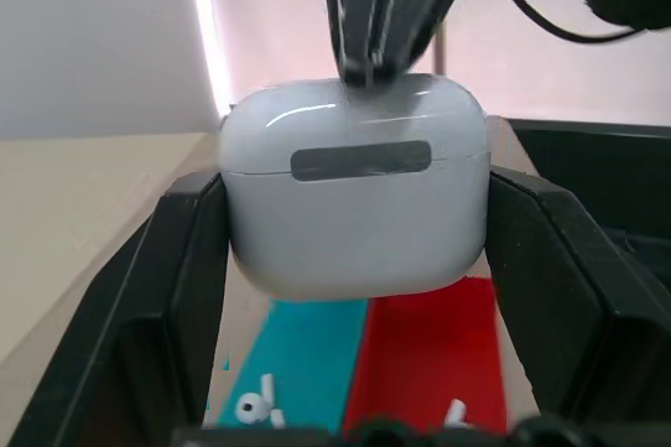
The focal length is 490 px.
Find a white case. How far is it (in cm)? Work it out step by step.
Pixel: (355, 190)
Edge pixels: (229, 197), (488, 179)
Size in the image = √((488 − 229)² + (197 − 179)²) = 260 px
Physical size ≈ 4.8 cm
Depth = focal length × physical size / size in the image = 490 × 4.8 / 260 = 9.0 cm
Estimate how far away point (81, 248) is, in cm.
47.5
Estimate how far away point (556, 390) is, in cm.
6.8
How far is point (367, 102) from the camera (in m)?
0.086
